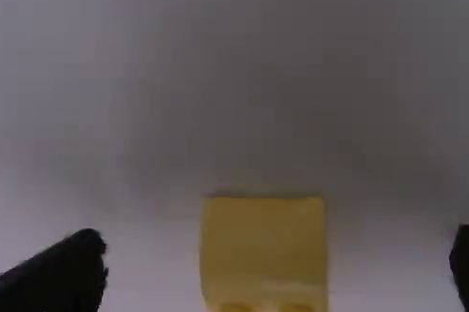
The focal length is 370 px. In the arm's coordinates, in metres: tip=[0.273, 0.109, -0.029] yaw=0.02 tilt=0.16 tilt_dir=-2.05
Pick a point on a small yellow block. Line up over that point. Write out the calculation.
Small yellow block: at (264, 246)
Going straight down, the gripper lands at: (280, 248)
Offset right in the picture ≈ -0.004 m
Offset up in the picture ≈ 0.001 m
Picture right, in the arm's axes = (cos(yaw), sin(yaw)) = (cos(0.02), sin(0.02)) = (1.000, 0.020)
Picture up, in the arm's axes = (-sin(yaw), cos(yaw)) = (-0.020, 1.000)
Move = offset right * picture right + offset up * picture up = -0.004 * (1.000, 0.020) + 0.001 * (-0.020, 1.000) = (-0.004, 0.001) m
Target = tip + move = (0.273, 0.109) + (-0.004, 0.001) = (0.269, 0.110) m
Length of the move = sqrt((-0.004)^2 + 0.001^2) = 0.004 m
Already lined up (within 0.02 m)? 0.004 < 0.02, so yes
